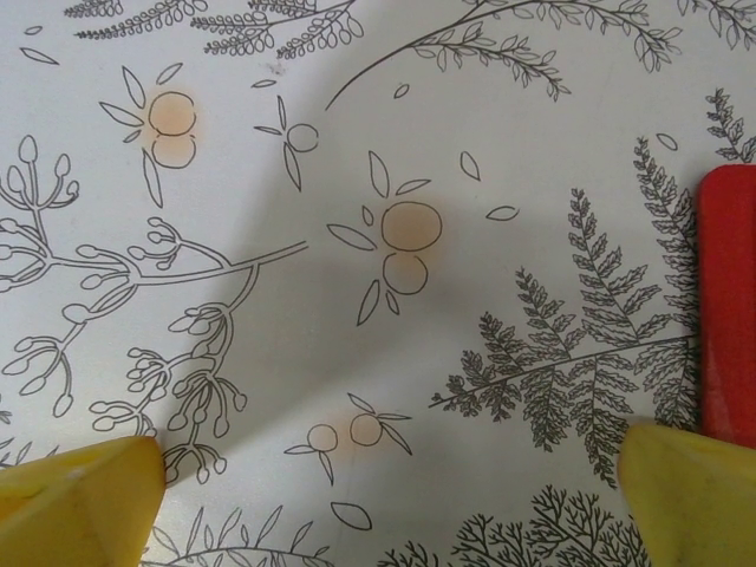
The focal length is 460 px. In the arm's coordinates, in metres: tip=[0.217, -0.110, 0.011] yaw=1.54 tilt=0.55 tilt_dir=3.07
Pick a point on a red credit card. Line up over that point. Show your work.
Red credit card: at (728, 188)
Where the gripper would land: (390, 451)
Gap right in the image: about 0.070 m
Gap up in the image: about 0.053 m
Image right, in the arm's axes = (cos(yaw), sin(yaw)) = (cos(1.54), sin(1.54)) = (0.031, 1.000)
Image up, in the arm's axes = (-sin(yaw), cos(yaw)) = (-1.000, 0.031)
Move = gap right * image right + gap up * image up = 0.070 * (0.031, 1.000) + 0.053 * (-1.000, 0.031) = (-0.051, 0.072) m
Target = tip + move = (0.217, -0.110) + (-0.051, 0.072) = (0.166, -0.038) m
Distance to move = sqrt((-0.051)^2 + 0.072^2) = 0.088 m
Lined up already (within 0.02 m)? 0.088 >= 0.02, so no
